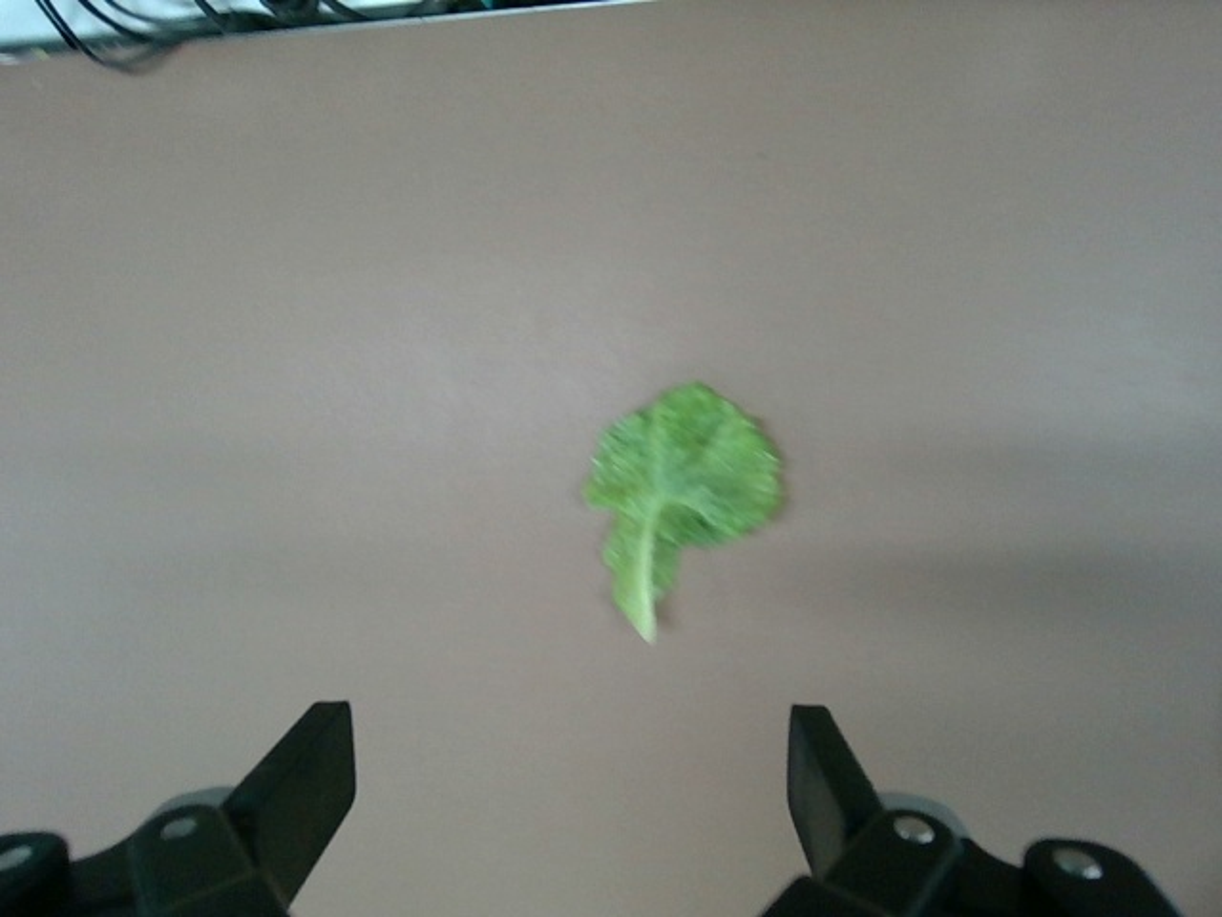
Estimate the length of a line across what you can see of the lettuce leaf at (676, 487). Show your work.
Real size ≈ 14.4 cm
Edge pixels: (604, 562), (747, 414)
Size in pixels = √((747 − 604)² + (562 − 414)²) = 206 px
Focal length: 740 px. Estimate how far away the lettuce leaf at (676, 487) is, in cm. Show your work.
Depth = focal length × real size / size in pixels = 740 × 14.4 / 206 = 51.7 cm
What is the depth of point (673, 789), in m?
0.531
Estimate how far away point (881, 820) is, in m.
0.109
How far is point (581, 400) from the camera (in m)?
0.524
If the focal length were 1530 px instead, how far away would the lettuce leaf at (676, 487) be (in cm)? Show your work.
Depth = focal length × real size / size in pixels = 1530 × 14.4 / 206 = 107.0 cm
